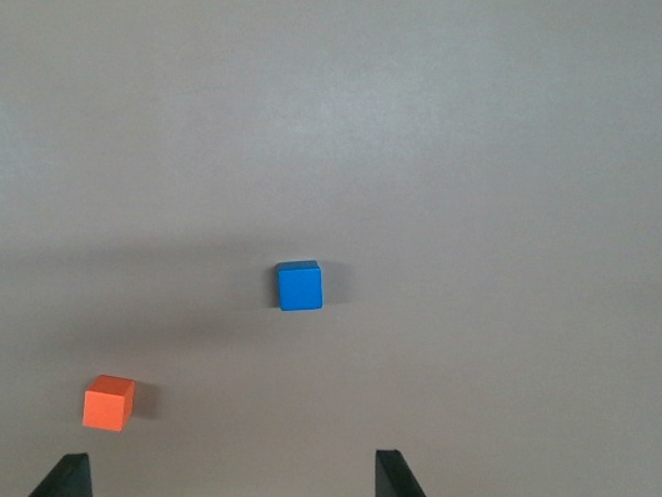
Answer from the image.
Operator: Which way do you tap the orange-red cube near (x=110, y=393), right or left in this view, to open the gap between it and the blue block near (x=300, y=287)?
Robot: Left.
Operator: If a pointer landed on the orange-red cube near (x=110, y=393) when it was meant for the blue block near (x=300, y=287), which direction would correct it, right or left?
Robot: Right.
